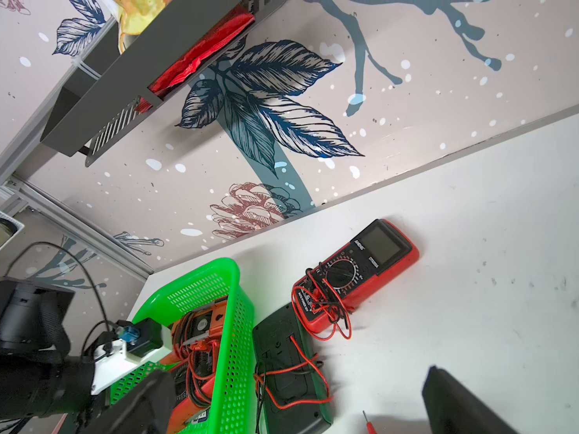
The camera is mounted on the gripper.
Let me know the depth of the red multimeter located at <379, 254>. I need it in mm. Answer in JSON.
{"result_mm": 380}
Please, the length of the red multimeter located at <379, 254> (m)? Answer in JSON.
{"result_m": 0.188}
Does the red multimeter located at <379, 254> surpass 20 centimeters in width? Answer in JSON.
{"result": false}
